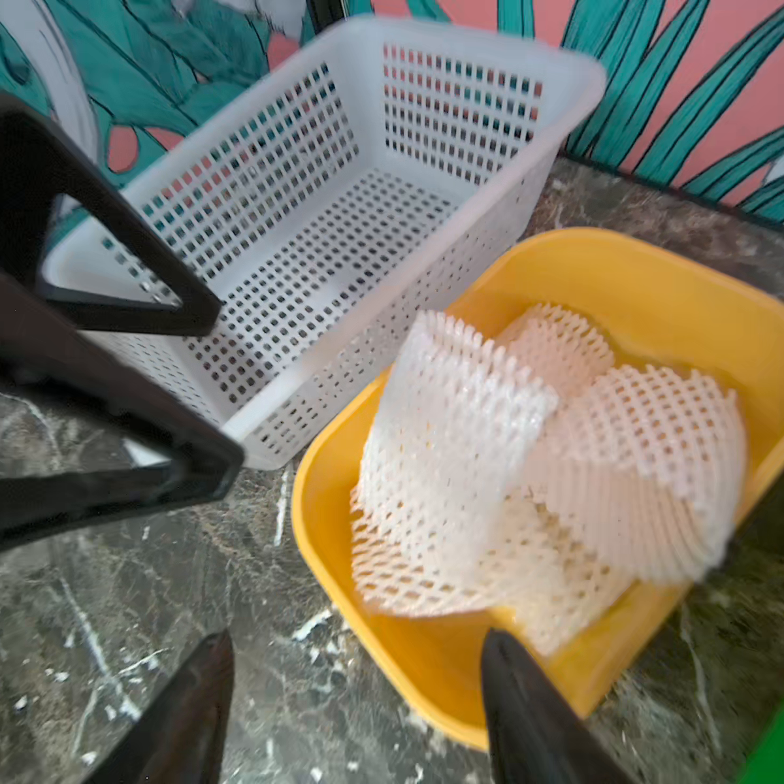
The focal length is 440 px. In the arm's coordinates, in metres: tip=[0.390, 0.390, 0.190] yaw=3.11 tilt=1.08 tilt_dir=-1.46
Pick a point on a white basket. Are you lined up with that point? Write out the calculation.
White basket: pixel (342, 225)
Where the gripper would land if lowered vertically: (421, 688)
Error right in the picture: about -0.052 m
Error up in the picture: about 0.356 m
Picture right, in the arm's axes = (cos(yaw), sin(yaw)) = (cos(3.11), sin(3.11)) = (-1.000, 0.032)
Picture up, in the arm's axes = (-sin(yaw), cos(yaw)) = (-0.032, -1.000)
Move = error right * picture right + error up * picture up = -0.052 * (-1.000, 0.032) + 0.356 * (-0.032, -1.000) = (0.041, -0.358) m
New position = tip + move = (0.390, 0.390) + (0.041, -0.358) = (0.431, 0.032) m
Length of the move = sqrt(0.041^2 + (-0.358)^2) = 0.360 m
Lined up (within 0.02 m)? 0.360 >= 0.02, so no
